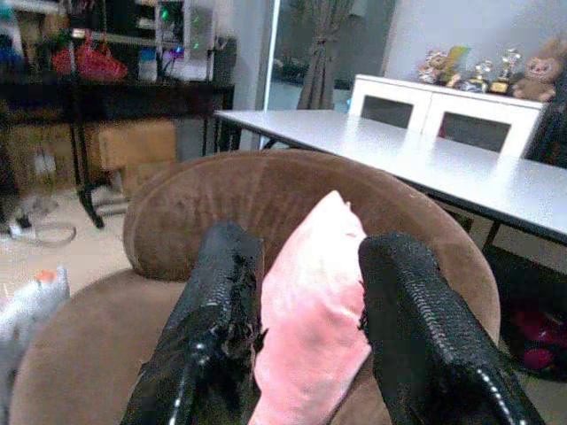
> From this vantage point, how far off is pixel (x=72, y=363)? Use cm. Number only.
62.3
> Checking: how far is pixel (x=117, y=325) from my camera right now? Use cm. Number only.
70.7
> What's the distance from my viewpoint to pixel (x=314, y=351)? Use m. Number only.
0.451
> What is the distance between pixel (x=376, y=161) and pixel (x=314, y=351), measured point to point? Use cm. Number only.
57.2
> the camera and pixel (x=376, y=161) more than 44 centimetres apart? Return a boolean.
true
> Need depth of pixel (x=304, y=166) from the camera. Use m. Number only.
0.837
